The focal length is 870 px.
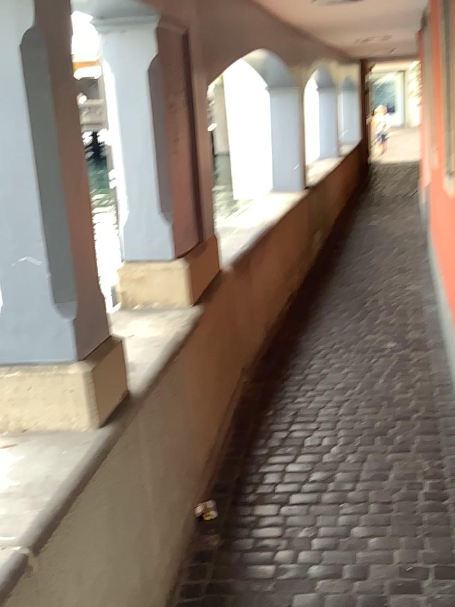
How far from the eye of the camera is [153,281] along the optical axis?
11.6 feet

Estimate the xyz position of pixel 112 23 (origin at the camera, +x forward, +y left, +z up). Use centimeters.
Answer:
(333, 42, 103)

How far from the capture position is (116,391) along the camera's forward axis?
8.19 feet

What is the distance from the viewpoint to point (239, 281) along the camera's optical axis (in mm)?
4486

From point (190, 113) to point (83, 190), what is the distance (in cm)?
154

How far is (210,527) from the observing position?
10.4ft

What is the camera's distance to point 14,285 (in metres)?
2.25

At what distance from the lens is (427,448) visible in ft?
12.1

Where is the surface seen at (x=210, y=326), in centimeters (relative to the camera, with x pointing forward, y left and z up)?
(376, 7, -10)

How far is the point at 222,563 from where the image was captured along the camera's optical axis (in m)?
2.90

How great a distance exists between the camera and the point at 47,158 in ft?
7.22

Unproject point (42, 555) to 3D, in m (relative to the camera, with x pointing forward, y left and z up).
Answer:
(1.74, 0.37, -0.50)

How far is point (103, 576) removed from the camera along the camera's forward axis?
2109 millimetres

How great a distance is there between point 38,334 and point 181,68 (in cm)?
182

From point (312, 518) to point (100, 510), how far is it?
125 cm
